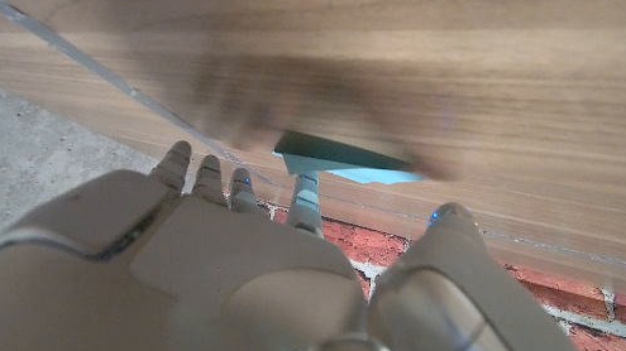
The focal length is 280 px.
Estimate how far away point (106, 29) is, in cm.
10.6
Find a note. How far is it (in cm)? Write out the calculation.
Location: (344, 158)
Endpoints: (273, 149), (422, 178)
Size in pixels = √((422 − 273)² + (178 − 149)²) = 152 px
Physical size ≈ 9.5 cm
Distance from the camera = focal length × physical size / size in pixels = 280 × 9.5 / 152 = 17.5 cm
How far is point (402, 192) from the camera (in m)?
0.210
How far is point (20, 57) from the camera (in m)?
0.167
